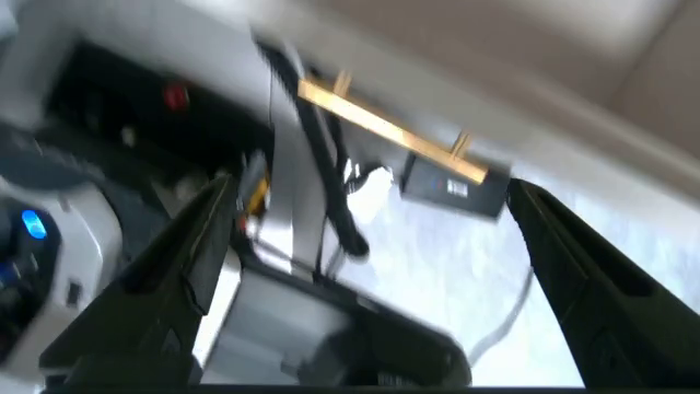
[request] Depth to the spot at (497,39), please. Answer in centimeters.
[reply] Looks like 29 centimeters.
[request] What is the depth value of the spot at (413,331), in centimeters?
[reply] It's 31 centimeters away.
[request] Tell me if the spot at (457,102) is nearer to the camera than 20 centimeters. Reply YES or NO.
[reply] YES
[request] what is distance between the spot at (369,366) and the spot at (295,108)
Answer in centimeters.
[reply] I get 30 centimeters.
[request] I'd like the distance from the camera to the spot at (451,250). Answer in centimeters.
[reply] 83 centimeters from the camera.
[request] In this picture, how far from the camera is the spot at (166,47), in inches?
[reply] The depth is 17 inches.
